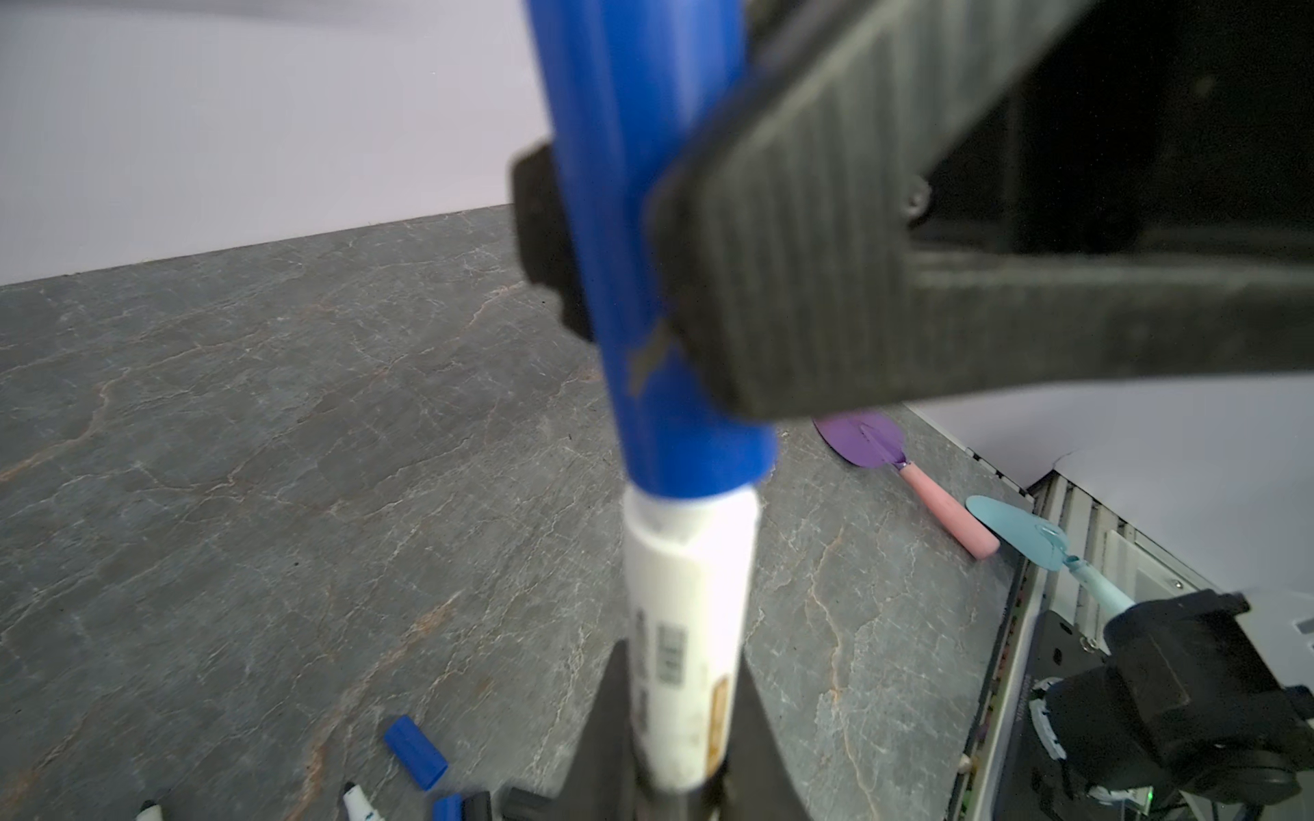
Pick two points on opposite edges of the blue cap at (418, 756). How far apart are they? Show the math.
Physical size ≈ 3.5 cm
Opposite edges: (392, 724), (437, 780)
Size in pixels = √((437 - 392)² + (780 - 724)²) = 72 px
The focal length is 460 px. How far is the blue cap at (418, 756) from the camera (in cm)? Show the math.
Depth = focal length × physical size / size in pixels = 460 × 3.5 / 72 = 22.4 cm
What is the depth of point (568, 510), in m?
0.354
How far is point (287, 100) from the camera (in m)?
0.422
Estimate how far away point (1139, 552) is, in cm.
50.2
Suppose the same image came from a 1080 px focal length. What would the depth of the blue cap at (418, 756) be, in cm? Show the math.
Depth = focal length × physical size / size in pixels = 1080 × 3.5 / 72 = 52.5 cm
